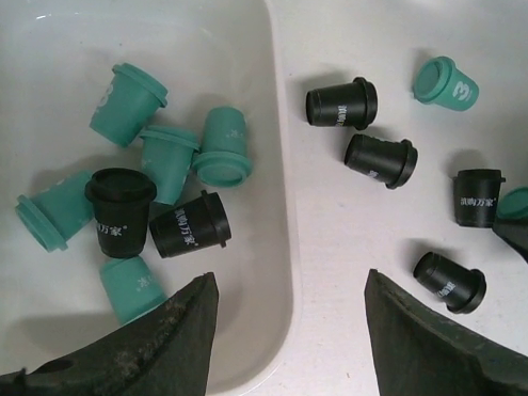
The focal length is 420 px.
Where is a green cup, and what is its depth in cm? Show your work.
Location: (134, 95)
Edges: (106, 138), (148, 73)
Span in pixels = √((148 − 106)² + (138 − 73)²) = 77 px
True span ≈ 4.4 cm
Distance = focal length × true span ÷ span in pixels = 420 × 4.4 ÷ 77 = 24.0 cm
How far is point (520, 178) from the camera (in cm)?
35.3
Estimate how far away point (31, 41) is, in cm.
24.9
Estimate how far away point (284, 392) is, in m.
0.28
